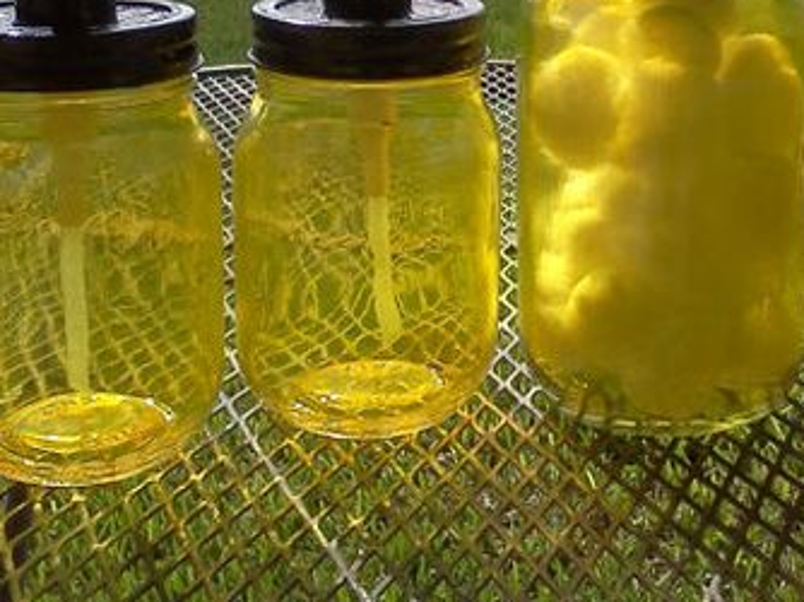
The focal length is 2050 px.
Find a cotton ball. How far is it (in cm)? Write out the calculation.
Pixel: (576, 104)
Opposite edges: (569, 164), (581, 46)
Size in the image = √((581 - 569)² + (164 - 46)²) = 119 px
Actual size ≈ 3.6 cm
Distance from the camera = focal length × actual size / size in the image = 2050 × 3.6 / 119 = 62.0 cm
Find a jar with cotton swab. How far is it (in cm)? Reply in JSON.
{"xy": [670, 90], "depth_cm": 60.3}
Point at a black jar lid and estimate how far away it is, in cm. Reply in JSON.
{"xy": [63, 15], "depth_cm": 56.1}
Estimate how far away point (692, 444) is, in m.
0.642
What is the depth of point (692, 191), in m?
0.605
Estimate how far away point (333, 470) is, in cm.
63.2
